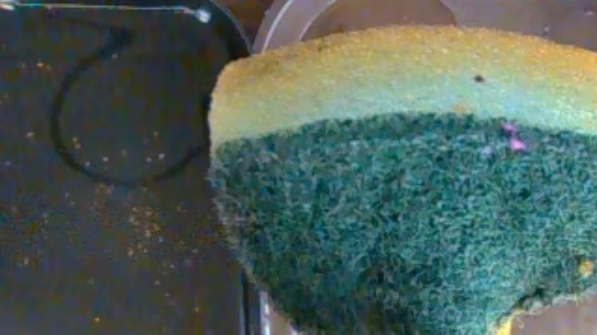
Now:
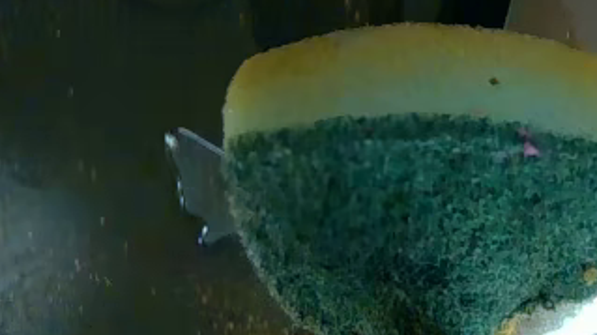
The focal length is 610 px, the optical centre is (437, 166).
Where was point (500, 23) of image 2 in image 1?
hidden
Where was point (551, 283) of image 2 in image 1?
on the gripper
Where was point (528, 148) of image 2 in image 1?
moved
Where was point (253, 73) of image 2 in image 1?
on the gripper
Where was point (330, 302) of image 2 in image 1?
on the gripper
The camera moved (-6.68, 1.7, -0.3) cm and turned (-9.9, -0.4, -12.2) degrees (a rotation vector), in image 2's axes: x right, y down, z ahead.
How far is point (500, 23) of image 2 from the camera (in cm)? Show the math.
In image 1: hidden, so can't triangulate
Estimated depth ≈ 21.2 cm
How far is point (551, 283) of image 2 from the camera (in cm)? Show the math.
In image 1: it moves with the camera, so can't triangulate
Estimated depth ≈ 8.5 cm
